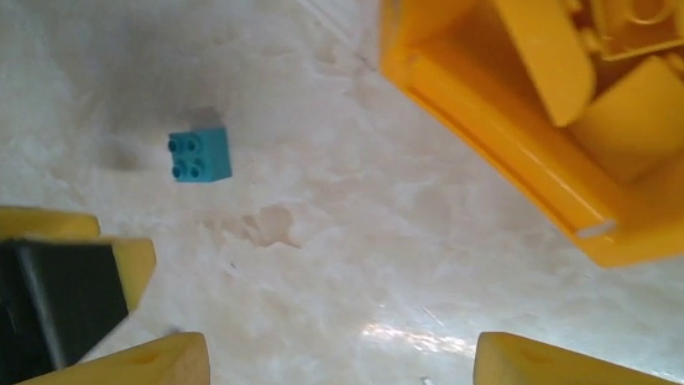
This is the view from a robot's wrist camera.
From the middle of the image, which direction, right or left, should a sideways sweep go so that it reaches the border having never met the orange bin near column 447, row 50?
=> left
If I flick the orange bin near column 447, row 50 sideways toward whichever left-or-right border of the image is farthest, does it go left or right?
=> left
